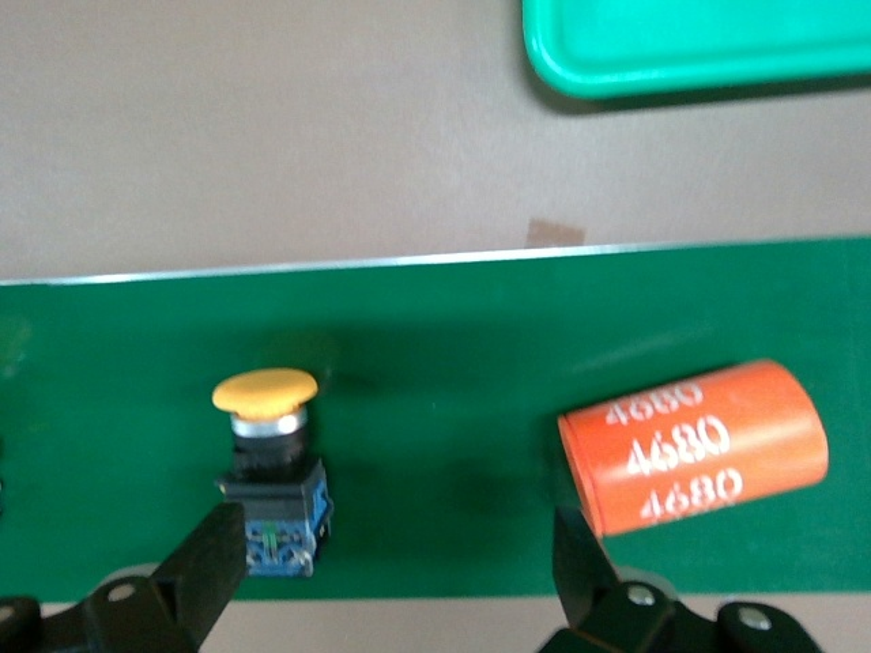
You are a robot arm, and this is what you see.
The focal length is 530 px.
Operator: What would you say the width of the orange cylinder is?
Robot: Approximately 4.6cm.
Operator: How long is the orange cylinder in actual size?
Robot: Looks like 8.7cm.
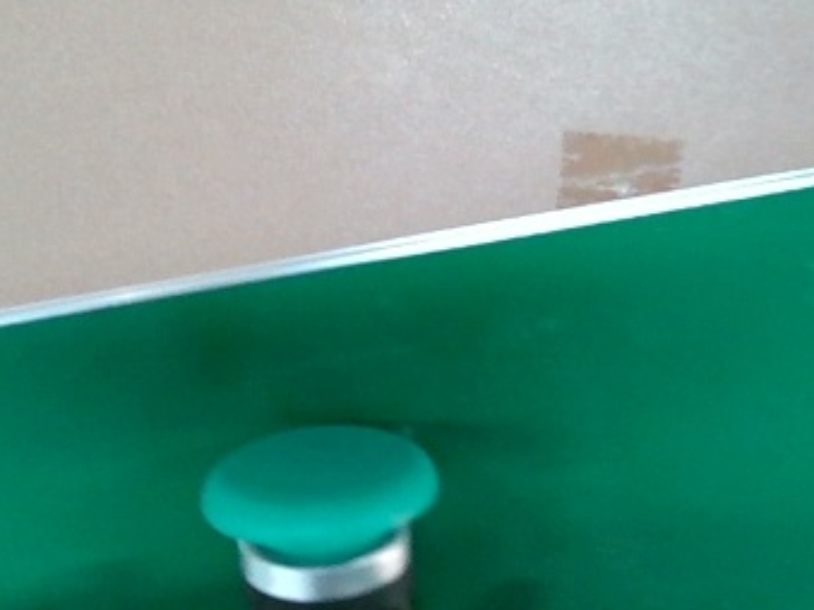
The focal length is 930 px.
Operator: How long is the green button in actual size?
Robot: Looks like 4.1cm.
